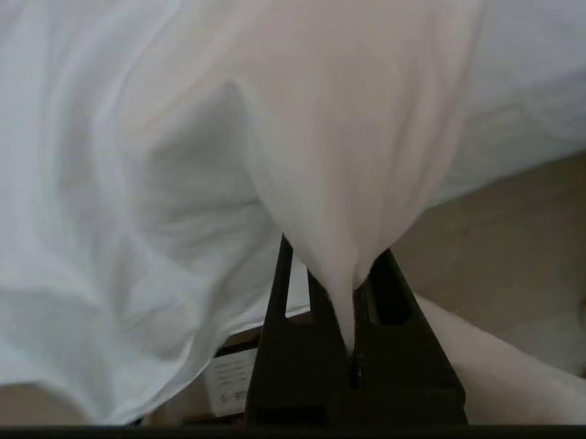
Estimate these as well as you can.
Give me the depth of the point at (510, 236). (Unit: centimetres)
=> 81.1 centimetres.
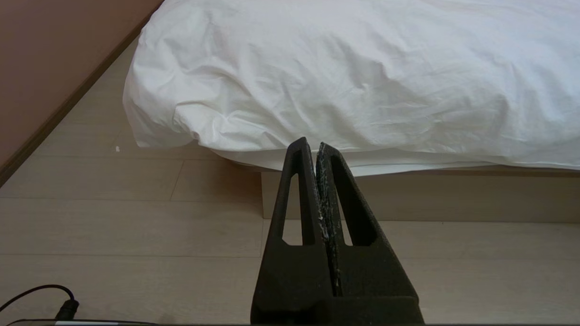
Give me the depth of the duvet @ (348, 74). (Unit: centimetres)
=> 51.4 centimetres.
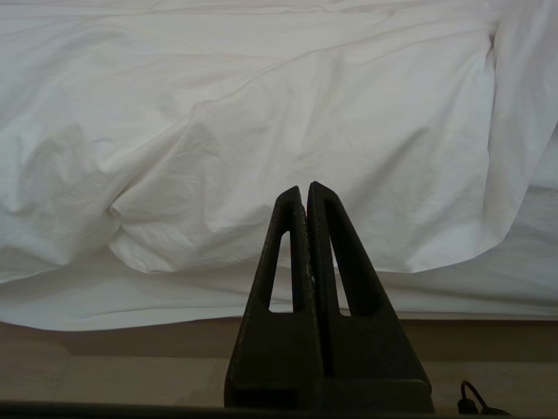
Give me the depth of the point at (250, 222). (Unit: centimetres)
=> 34.9 centimetres.
